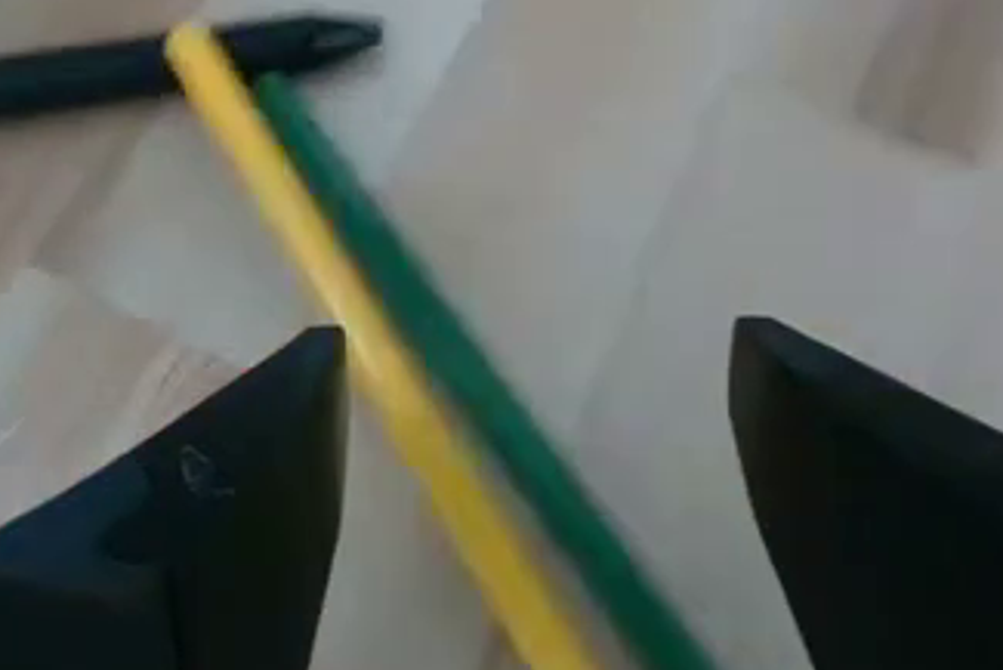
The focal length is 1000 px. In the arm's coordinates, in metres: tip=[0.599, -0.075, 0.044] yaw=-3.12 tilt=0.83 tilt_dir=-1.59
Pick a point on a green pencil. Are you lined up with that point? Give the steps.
Green pencil: at (495, 412)
Spot straight below the gripper: (503, 445)
Error right in the image ≈ -0.001 m
Error up in the image ≈ 0.005 m
Image right, in the arm's axes = (cos(yaw), sin(yaw)) = (cos(-3.12), sin(-3.12)) = (-1.000, -0.022)
Image up, in the arm's axes = (-sin(yaw), cos(yaw)) = (0.022, -1.000)
Move = error right × image right + error up × image up = -0.001 × (-1.000, -0.022) + 0.005 × (0.022, -1.000) = (0.001, -0.005) m
Target = tip + move = (0.599, -0.075) + (0.001, -0.005) = (0.600, -0.080) m
Length of the move = √(0.001² + (-0.005)²) = 0.005 m
Lined up (within 0.02 m)? 0.005 < 0.02, so yes
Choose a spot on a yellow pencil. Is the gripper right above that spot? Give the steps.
Yellow pencil: at (405, 396)
Spot straight below the gripper: (503, 445)
Error right in the image ≈ -0.014 m
Error up in the image ≈ 0.006 m
Image right, in the arm's axes = (cos(yaw), sin(yaw)) = (cos(-3.12), sin(-3.12)) = (-1.000, -0.022)
Image up, in the arm's axes = (-sin(yaw), cos(yaw)) = (0.022, -1.000)
Move = error right × image right + error up × image up = -0.014 × (-1.000, -0.022) + 0.006 × (0.022, -1.000) = (0.014, -0.006) m
Target = tip + move = (0.599, -0.075) + (0.014, -0.006) = (0.613, -0.081) m
Length of the move = √(0.014² + (-0.006)²) = 0.015 m
Lined up (within 0.02 m)? 0.015 < 0.02, so yes
